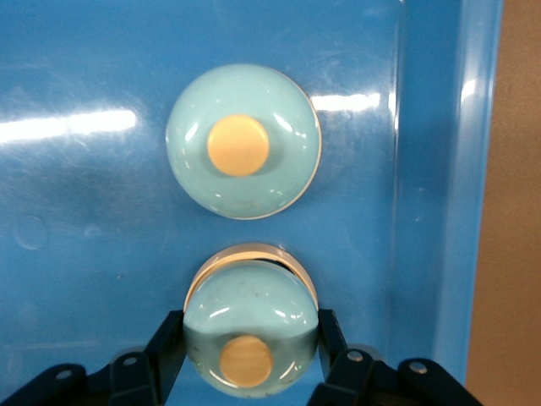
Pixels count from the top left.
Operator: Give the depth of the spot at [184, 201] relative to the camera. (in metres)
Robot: about 0.153 m
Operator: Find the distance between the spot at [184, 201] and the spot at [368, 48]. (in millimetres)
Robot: about 107 mm
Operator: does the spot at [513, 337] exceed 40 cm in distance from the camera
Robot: no
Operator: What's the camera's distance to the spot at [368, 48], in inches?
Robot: about 5.5 in
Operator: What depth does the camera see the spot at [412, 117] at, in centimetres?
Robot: about 13.8 cm
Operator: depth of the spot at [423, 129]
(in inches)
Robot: about 5.2 in
